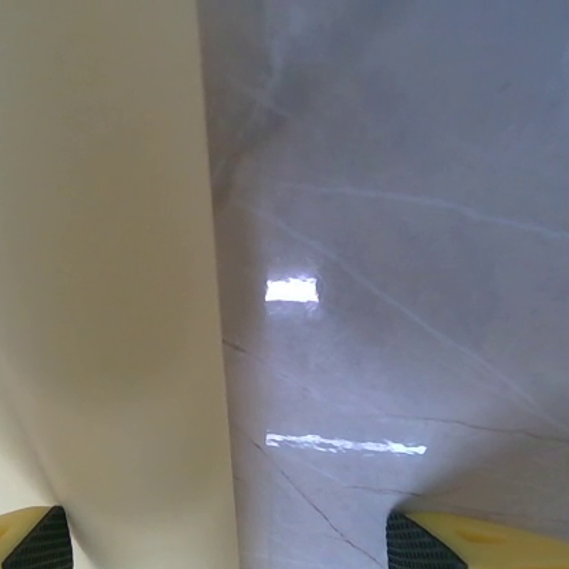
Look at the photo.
> what's the side-to-side gap from the fingers to the yellow sheet at (7, 313)
[inches]
left 1.3 in
> What's the distance from my viewpoint to the yellow sheet at (7, 313)? [inches]
~3.1 in
> In the wrist cam, what up/down offset separates the end effector's pointing axis from the yellow sheet at (7, 313)? [inches]
up 1.5 in
